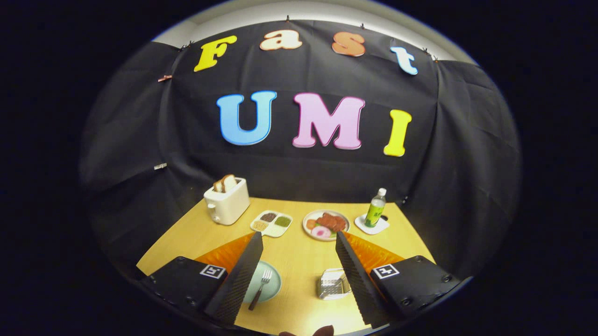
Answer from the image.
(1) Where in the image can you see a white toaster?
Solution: [227, 202]
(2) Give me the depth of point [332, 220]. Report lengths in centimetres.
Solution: Approximately 61.9 centimetres.
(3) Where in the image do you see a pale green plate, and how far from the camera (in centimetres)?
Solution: [272, 283], 33.8 centimetres
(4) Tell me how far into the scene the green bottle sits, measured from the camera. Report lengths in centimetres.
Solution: That's 51.8 centimetres.
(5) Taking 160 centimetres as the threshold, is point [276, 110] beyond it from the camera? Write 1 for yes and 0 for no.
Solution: 0
